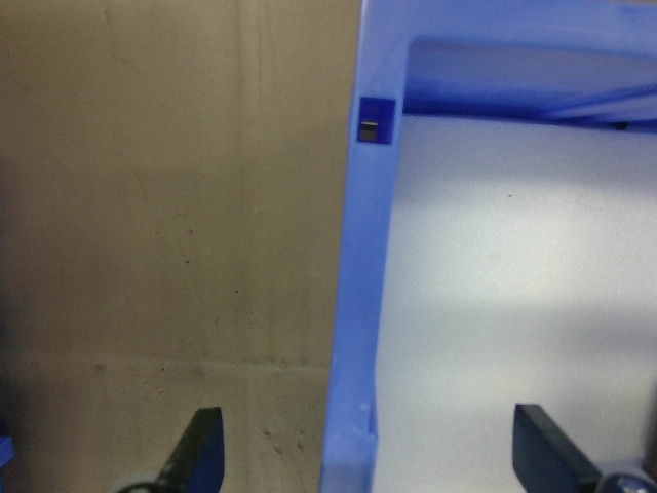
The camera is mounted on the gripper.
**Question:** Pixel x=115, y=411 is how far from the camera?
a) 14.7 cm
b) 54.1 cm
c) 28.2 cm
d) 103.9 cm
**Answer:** c)

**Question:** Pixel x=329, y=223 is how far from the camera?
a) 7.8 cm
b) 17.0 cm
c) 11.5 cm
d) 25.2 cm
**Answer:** d)

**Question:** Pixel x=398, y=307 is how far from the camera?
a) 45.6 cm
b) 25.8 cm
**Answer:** b)

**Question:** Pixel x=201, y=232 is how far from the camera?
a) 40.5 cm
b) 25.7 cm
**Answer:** b)

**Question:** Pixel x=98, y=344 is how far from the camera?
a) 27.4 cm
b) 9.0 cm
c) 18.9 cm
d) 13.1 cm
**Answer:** a)

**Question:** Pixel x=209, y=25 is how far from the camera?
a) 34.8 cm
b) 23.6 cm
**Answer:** b)

